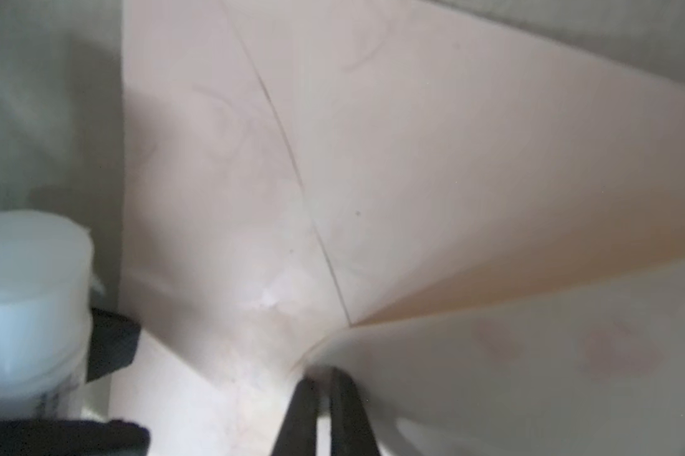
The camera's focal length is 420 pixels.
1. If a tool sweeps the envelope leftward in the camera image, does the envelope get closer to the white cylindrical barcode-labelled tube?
yes
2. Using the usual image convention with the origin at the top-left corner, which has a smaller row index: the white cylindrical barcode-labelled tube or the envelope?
the envelope
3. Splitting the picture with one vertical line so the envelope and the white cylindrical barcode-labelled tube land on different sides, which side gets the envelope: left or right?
right
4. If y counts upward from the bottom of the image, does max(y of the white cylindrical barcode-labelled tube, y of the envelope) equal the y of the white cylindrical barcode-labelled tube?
no
